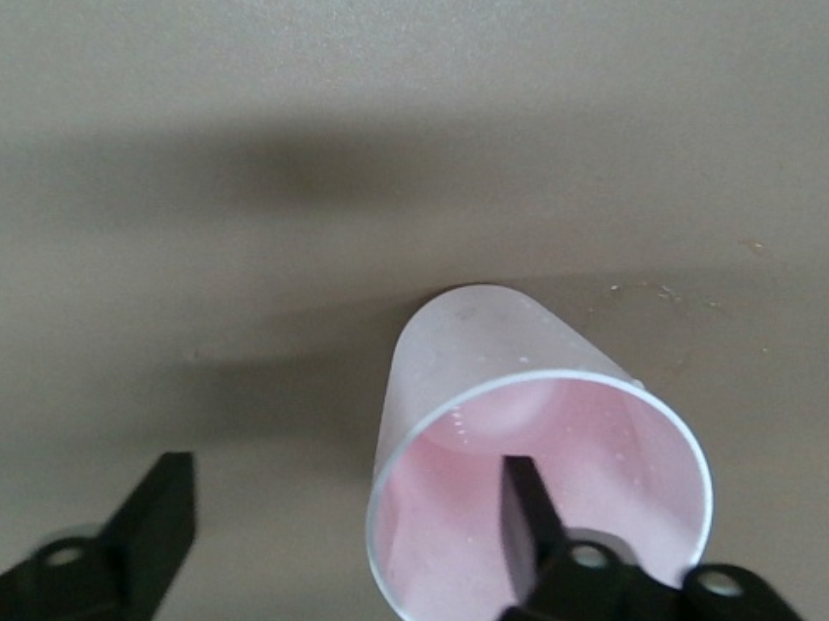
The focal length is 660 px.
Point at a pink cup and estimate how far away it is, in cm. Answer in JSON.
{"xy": [492, 378], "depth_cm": 13.2}
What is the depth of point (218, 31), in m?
0.19
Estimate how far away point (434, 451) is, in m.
0.21
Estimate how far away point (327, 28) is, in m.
0.19
